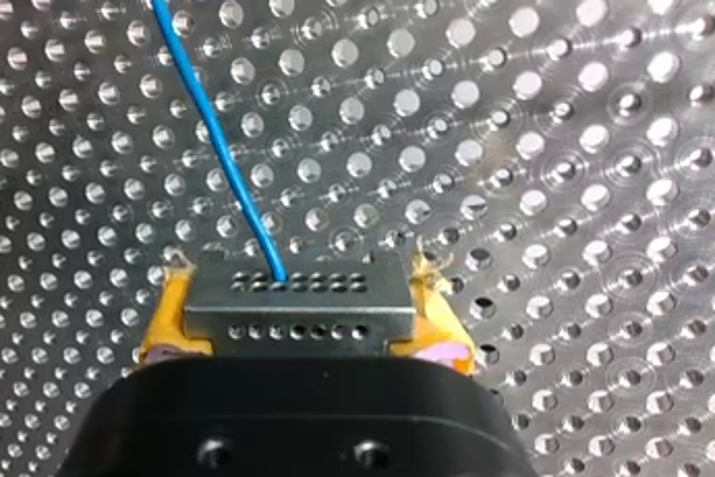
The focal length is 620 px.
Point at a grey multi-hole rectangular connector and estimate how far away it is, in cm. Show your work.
Position in the image: (338, 312)
Edge pixels: (187, 304), (411, 304)
Apparent span = 411 - 187 = 224 px
Actual span ≈ 4.3 cm
Distance from the camera = focal length × actual span / apparent span = 620 × 4.3 / 224 = 11.9 cm
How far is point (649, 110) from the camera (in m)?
0.197
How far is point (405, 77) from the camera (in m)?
0.216
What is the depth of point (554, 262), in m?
0.223
